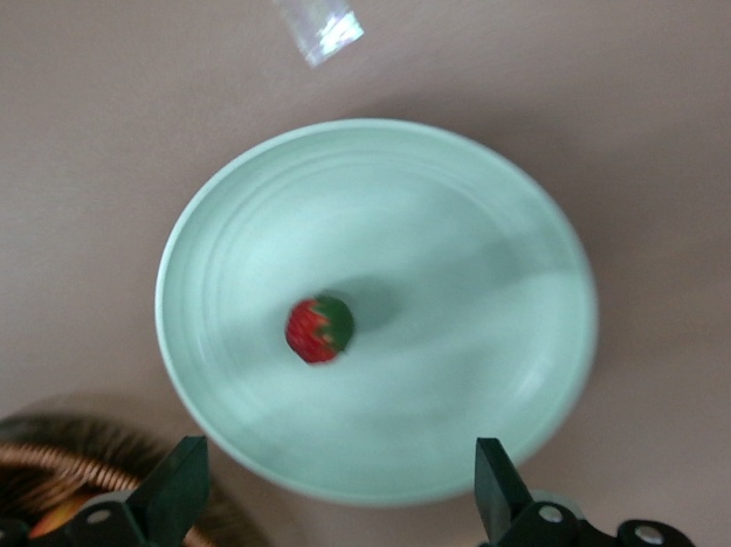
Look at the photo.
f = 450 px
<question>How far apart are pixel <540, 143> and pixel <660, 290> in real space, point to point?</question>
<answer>about 96 mm</answer>
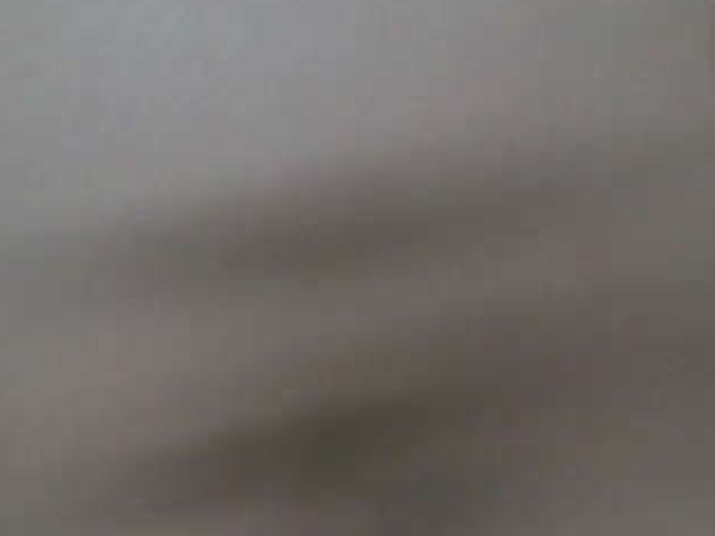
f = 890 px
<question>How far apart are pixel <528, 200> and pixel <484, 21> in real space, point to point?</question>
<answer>about 59 mm</answer>
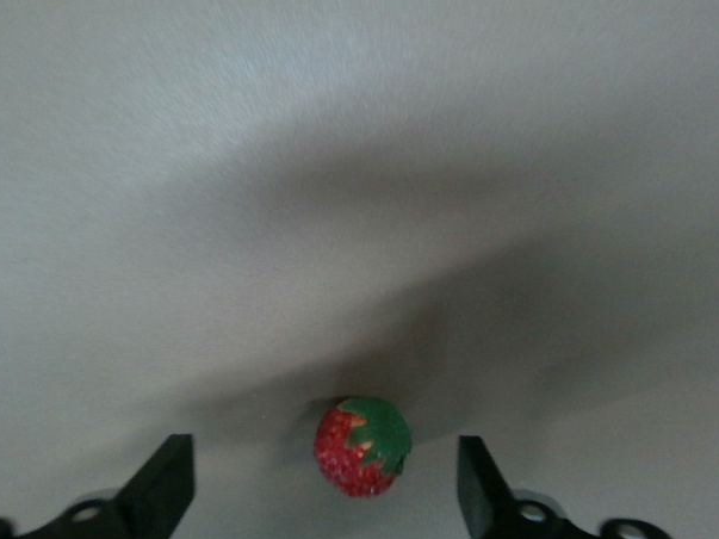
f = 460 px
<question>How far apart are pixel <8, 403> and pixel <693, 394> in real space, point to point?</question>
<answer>about 250 mm</answer>
